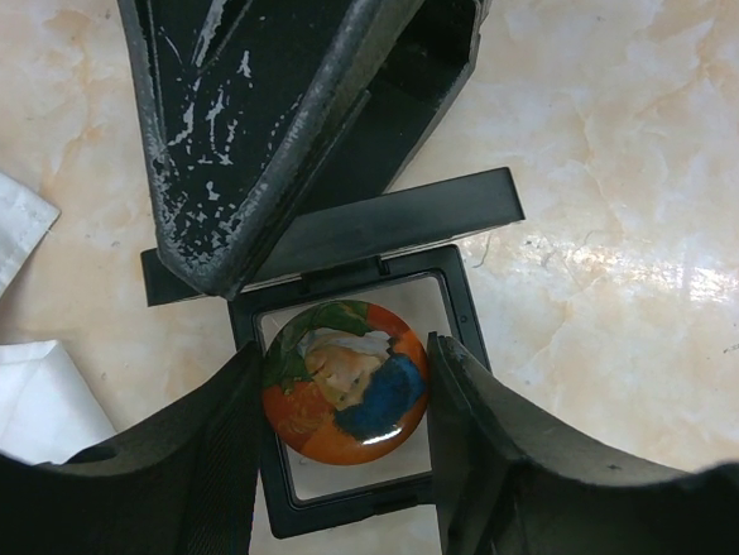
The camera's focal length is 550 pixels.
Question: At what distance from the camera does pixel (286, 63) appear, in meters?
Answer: 0.084 meters

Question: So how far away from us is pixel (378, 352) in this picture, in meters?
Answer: 0.138 meters

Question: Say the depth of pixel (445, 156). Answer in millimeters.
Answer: 195 millimeters

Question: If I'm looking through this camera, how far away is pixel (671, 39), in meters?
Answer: 0.197 meters

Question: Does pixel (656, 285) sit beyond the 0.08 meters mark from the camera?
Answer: yes

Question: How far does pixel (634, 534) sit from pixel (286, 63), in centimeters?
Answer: 7.5 centimeters

